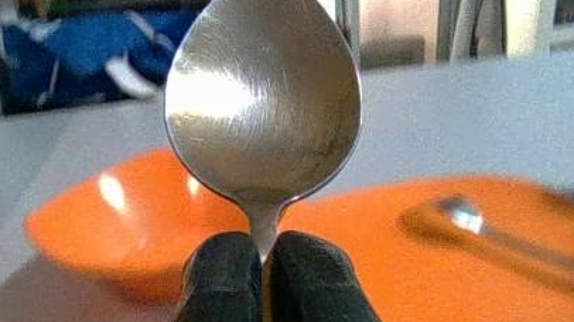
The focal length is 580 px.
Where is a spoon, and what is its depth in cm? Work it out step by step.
Location: (262, 102)
Edge pixels: (189, 170), (342, 34)
Apparent size = √((342 - 189)² + (170 - 34)²) = 205 px
True size ≈ 4.7 cm
Depth = focal length × true size / apparent size = 580 × 4.7 / 205 = 13.3 cm
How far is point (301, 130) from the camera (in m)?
0.127
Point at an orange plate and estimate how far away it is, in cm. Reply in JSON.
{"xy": [498, 257], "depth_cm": 38.5}
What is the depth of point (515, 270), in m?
0.370
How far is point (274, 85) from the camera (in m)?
0.131
